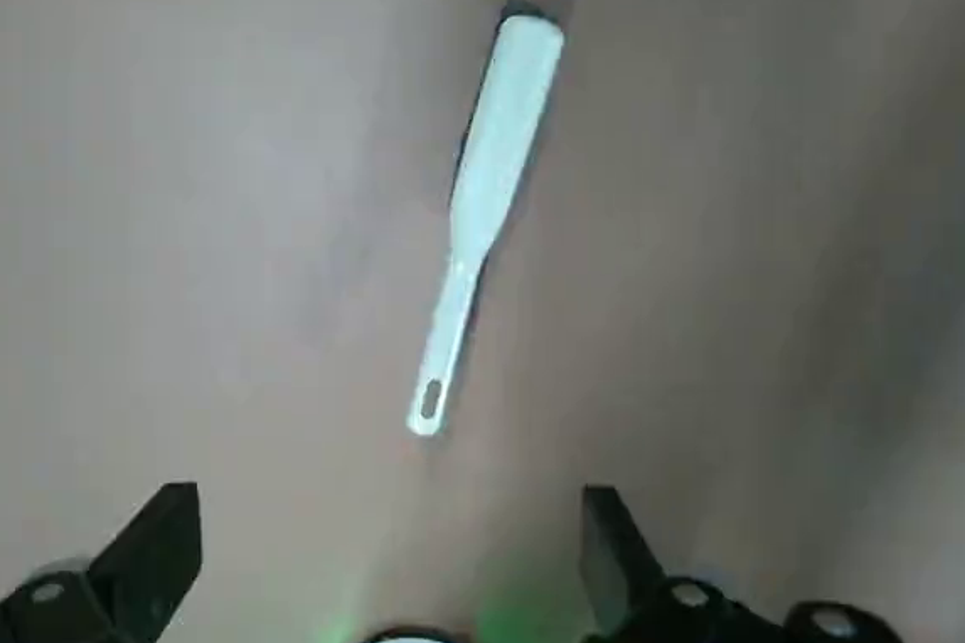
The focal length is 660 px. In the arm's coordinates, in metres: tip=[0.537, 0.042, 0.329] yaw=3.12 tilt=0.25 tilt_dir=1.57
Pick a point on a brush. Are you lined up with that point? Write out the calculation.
Brush: at (475, 207)
Where the gripper would land: (422, 181)
Gap right in the image ~ 0.035 m
Gap up in the image ~ -0.008 m
Image right, in the arm's axes = (cos(yaw), sin(yaw)) = (cos(3.12), sin(3.12)) = (-1.000, 0.022)
Image up, in the arm's axes = (-sin(yaw), cos(yaw)) = (-0.022, -1.000)
Move = gap right * image right + gap up * image up = 0.035 * (-1.000, 0.022) + (-0.008) * (-0.022, -1.000) = (-0.035, 0.009) m
New position = tip + move = (0.537, 0.042) + (-0.035, 0.009) = (0.502, 0.051) m
Length of the move = sqrt((-0.035)**2 + 0.009**2) = 0.036 m
Lined up (within 0.02 m)? 0.036 >= 0.02, so no
